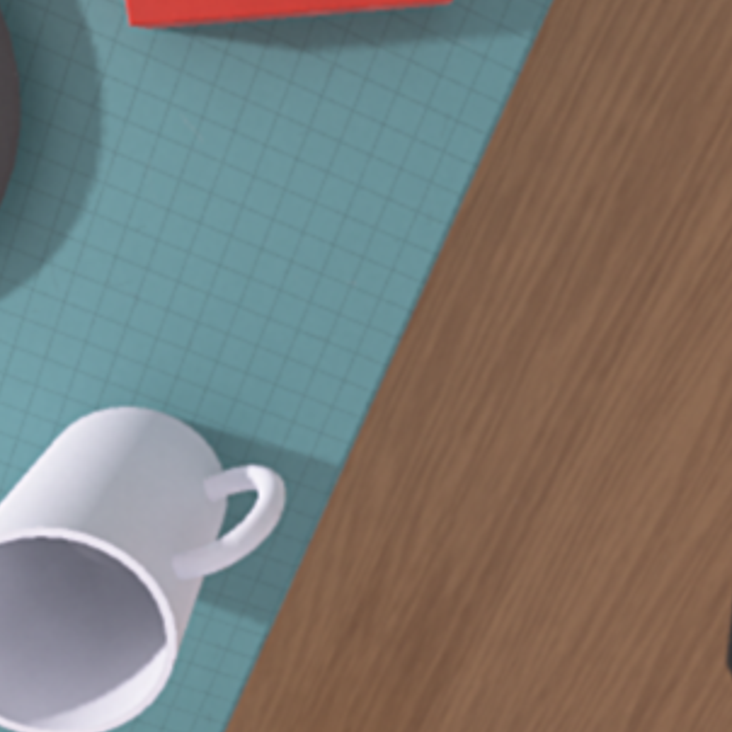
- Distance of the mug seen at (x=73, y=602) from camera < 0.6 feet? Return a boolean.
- False
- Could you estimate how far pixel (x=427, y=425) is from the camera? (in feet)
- Approx. 4.4 feet
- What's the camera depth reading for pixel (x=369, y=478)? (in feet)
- Approx. 4.5 feet
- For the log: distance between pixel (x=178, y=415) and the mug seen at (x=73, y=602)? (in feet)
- Approx. 0.3 feet
